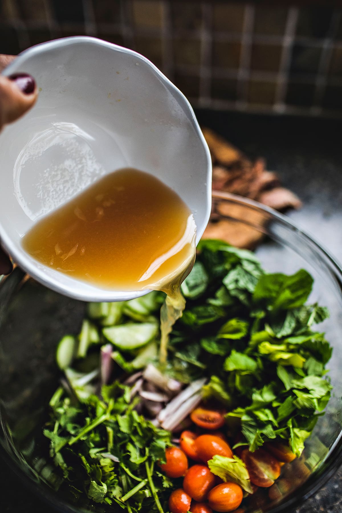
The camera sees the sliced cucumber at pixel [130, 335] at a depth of 21.4 inches.
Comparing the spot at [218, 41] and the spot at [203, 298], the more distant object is the spot at [218, 41].
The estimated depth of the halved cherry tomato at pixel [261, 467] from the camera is 18.1 inches.
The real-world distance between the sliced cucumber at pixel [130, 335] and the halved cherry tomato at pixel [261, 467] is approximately 5.9 inches.
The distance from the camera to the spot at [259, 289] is 20.6 inches.
